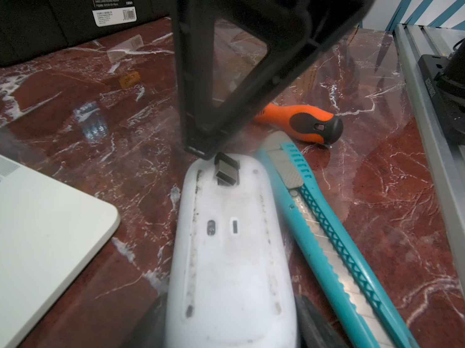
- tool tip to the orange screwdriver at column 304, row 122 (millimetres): 139
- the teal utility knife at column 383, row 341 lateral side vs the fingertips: right
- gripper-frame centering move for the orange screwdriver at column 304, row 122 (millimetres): right 61 and up 53
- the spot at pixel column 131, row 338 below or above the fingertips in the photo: below
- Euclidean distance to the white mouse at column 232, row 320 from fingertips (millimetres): 21
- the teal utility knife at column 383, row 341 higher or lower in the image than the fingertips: lower
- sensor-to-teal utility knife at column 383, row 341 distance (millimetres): 88
